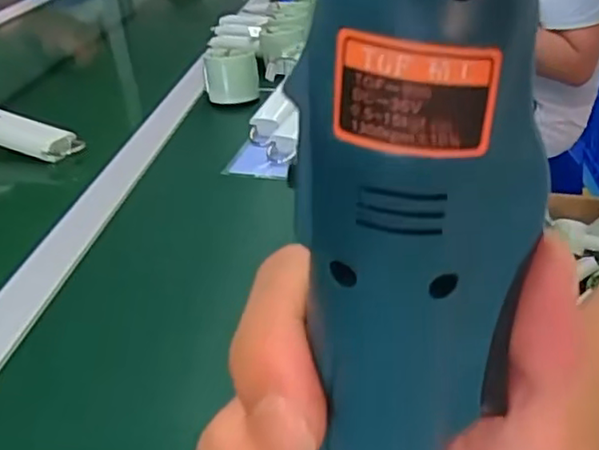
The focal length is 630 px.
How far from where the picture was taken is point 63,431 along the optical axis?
0.414 metres

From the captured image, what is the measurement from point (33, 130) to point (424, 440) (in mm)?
703

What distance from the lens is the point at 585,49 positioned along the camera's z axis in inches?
39.11

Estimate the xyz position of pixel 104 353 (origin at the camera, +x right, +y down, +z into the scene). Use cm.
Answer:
(-12.6, 8.6, 48.7)

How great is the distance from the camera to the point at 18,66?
2381 millimetres

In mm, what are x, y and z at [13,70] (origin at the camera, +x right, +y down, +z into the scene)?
(-928, -536, 2375)

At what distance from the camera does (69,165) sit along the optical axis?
75.2 cm

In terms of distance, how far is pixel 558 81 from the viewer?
102.7cm

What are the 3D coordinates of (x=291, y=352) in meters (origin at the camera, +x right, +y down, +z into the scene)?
(0.000, 0.024, 0.127)

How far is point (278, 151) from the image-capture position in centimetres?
70.2

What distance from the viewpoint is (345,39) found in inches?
3.71

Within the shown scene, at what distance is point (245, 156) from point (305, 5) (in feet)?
1.341

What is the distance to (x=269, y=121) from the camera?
73.4cm

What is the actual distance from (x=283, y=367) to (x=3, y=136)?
713mm

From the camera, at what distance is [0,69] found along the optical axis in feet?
7.593
